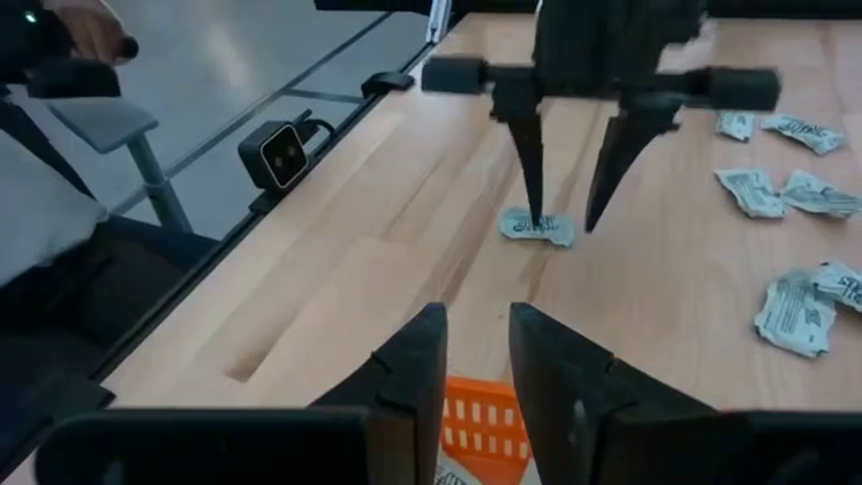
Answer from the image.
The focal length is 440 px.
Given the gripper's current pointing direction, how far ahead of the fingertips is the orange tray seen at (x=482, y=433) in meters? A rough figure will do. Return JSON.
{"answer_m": 0.06}
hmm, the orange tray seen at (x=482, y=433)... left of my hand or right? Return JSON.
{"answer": "right"}
